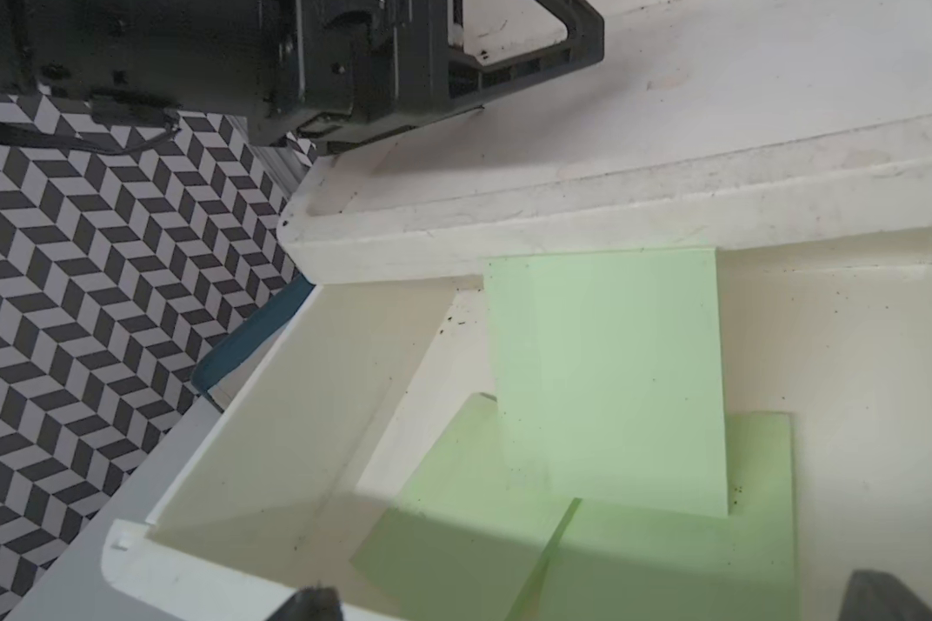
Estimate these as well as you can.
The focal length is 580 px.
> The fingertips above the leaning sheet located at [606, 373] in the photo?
No.
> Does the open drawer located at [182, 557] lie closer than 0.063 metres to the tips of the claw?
No.
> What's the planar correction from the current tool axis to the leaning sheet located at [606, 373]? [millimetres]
Shift 16 millimetres to the right and 30 millimetres down.
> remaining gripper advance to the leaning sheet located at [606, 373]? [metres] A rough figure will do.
0.10 metres forward.
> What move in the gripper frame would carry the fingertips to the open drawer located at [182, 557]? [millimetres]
In the gripper's own frame, the offset from the fingertips to the open drawer located at [182, 557] is 115 millimetres to the left, 66 millimetres down and 58 millimetres forward.
